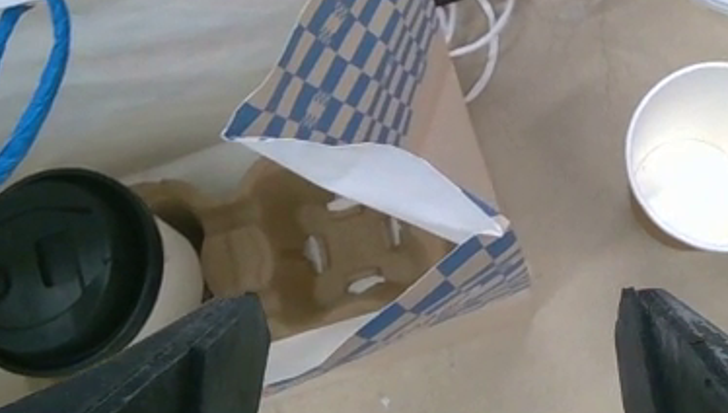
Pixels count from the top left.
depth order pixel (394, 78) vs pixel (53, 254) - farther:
Pixel (53, 254).
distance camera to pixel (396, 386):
0.455 m.
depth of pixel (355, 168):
0.203 m.
